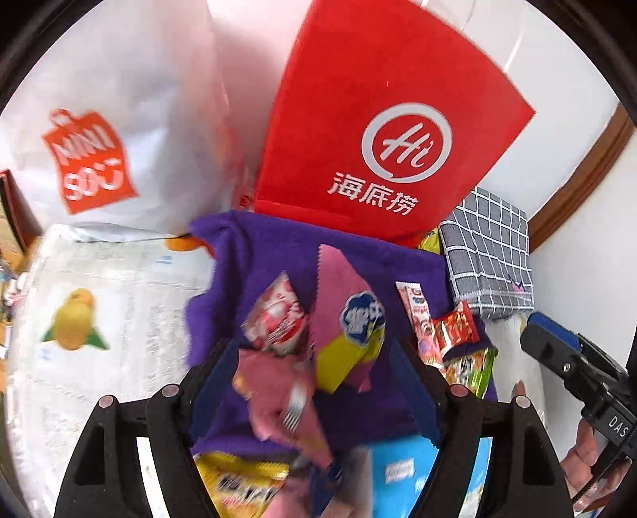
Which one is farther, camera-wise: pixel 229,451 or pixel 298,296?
pixel 298,296
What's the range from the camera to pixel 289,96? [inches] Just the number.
5.5
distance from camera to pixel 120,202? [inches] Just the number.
5.8
